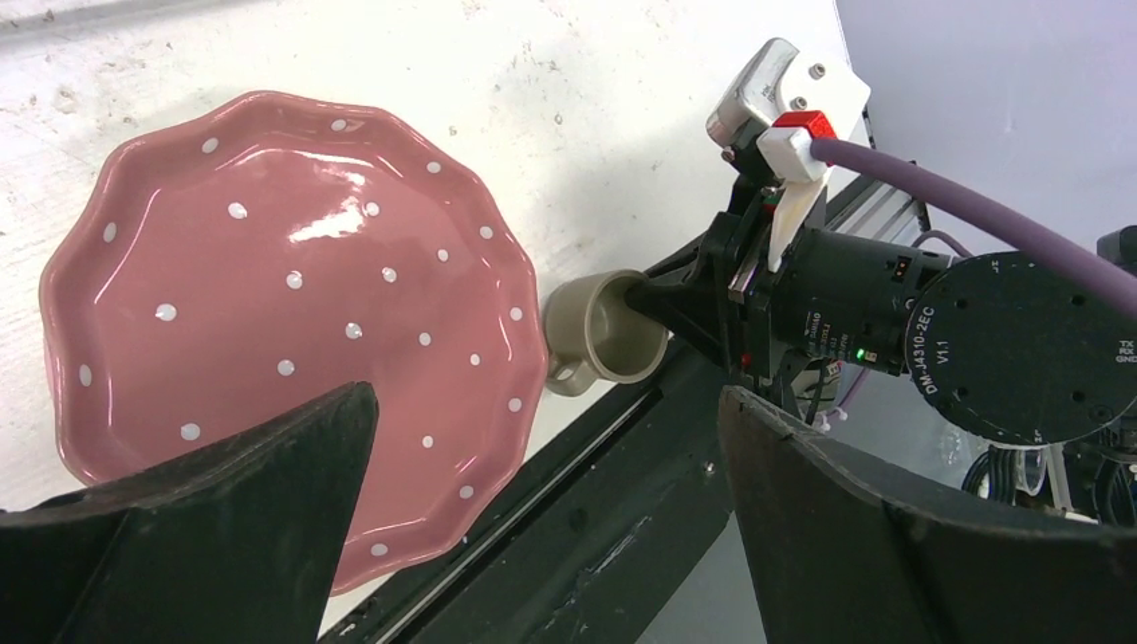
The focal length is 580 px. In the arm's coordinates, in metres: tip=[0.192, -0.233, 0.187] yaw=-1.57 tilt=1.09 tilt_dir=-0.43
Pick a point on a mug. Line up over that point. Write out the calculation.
Mug: pixel (582, 334)
Where the gripper would land: (333, 374)
Error right in the picture ≈ 0.119 m
Error up in the picture ≈ 0.022 m
Picture right, in the arm's axes = (cos(yaw), sin(yaw)) = (cos(-1.57), sin(-1.57)) = (0.001, -1.000)
Picture up, in the arm's axes = (-sin(yaw), cos(yaw)) = (1.000, 0.001)
Move = error right × picture right + error up × picture up = 0.119 × (0.001, -1.000) + 0.022 × (1.000, 0.001) = (0.022, -0.119) m
Target = tip + move = (0.192, -0.233) + (0.022, -0.119) = (0.214, -0.352) m
Length of the move = √(0.022² + (-0.119)²) = 0.121 m
Lined up to begin with (within 0.02 m)? 0.121 ≥ 0.02, so no
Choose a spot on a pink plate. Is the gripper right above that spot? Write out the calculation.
Pink plate: pixel (290, 260)
Where the gripper would land: (333, 374)
Error right in the picture ≈ -0.033 m
Error up in the picture ≈ 0.047 m
Picture right, in the arm's axes = (cos(yaw), sin(yaw)) = (cos(-1.57), sin(-1.57)) = (0.001, -1.000)
Picture up, in the arm's axes = (-sin(yaw), cos(yaw)) = (1.000, 0.001)
Move = error right × picture right + error up × picture up = -0.033 × (0.001, -1.000) + 0.047 × (1.000, 0.001) = (0.047, 0.033) m
Target = tip + move = (0.192, -0.233) + (0.047, 0.033) = (0.239, -0.200) m
Length of the move = √(0.047² + 0.033²) = 0.057 m
Lined up (within 0.02 m)? 0.057 ≥ 0.02, so no
